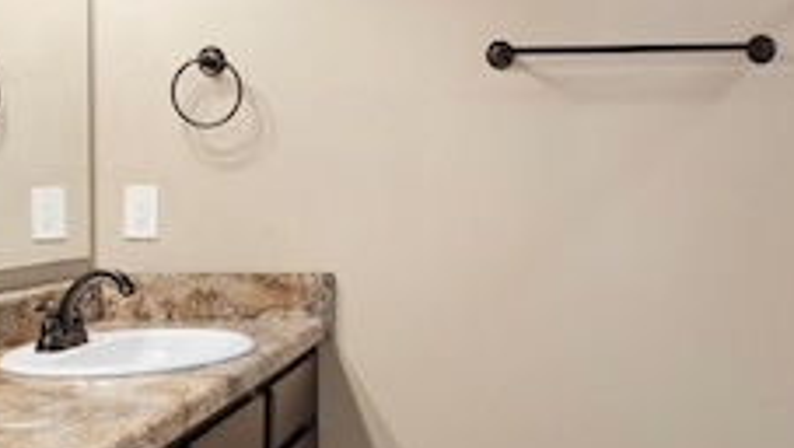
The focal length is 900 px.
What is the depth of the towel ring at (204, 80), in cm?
212.1
